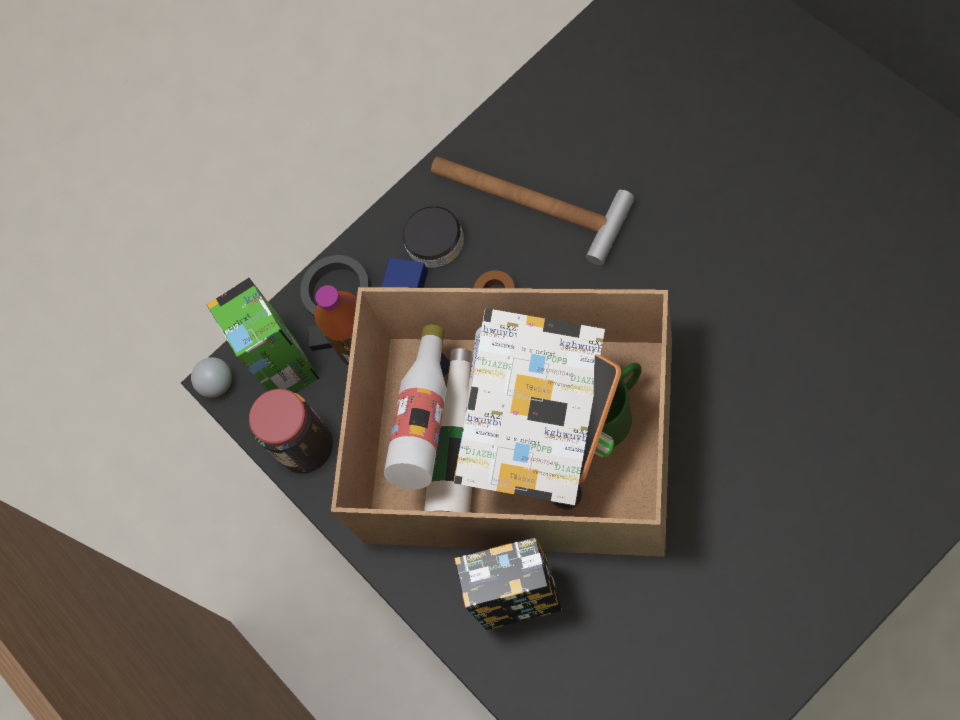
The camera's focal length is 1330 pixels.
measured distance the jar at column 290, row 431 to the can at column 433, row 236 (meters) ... 0.37
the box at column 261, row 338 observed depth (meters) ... 1.71
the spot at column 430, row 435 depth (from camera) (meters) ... 1.67
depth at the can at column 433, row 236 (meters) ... 1.90
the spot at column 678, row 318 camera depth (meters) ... 1.83
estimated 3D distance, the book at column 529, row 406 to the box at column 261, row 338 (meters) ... 0.36
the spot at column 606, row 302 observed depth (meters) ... 1.70
